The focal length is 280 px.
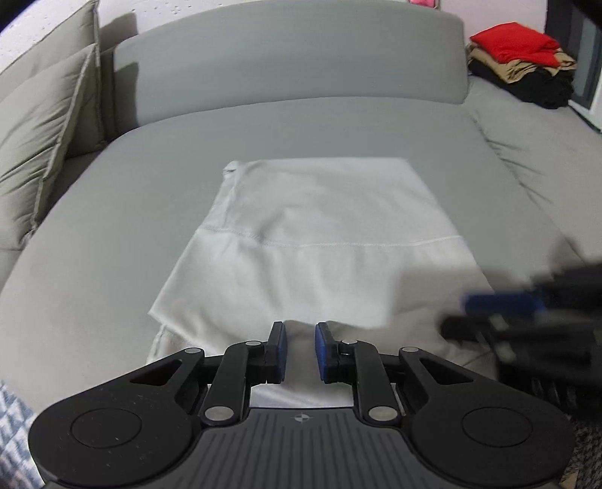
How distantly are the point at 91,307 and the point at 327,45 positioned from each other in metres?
0.622

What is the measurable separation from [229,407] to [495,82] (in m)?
0.697

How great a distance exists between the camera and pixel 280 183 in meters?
0.263

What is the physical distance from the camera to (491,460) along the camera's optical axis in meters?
0.037

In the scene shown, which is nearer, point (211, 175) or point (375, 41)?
point (211, 175)

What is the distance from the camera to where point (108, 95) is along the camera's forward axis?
1.688 feet

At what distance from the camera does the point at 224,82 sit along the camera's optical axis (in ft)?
1.692

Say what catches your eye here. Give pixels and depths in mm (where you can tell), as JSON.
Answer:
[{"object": "grey sofa", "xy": [301, 128], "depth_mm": 355}, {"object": "folded white garment", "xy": [320, 241]}]

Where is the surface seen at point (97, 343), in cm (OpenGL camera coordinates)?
(-15.8, -6.0, -16.5)

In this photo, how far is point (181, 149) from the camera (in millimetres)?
348

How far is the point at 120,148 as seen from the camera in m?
0.402

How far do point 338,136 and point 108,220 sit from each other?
29.5 centimetres

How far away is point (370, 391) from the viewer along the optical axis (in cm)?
7.0

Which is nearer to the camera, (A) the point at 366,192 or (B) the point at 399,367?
(B) the point at 399,367

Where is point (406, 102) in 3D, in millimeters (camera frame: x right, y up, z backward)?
(187, 297, -426)

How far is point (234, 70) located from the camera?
1.645 feet

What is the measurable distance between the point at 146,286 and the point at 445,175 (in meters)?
0.306

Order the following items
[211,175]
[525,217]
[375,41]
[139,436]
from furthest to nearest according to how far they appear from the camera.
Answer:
[375,41] > [211,175] > [525,217] > [139,436]
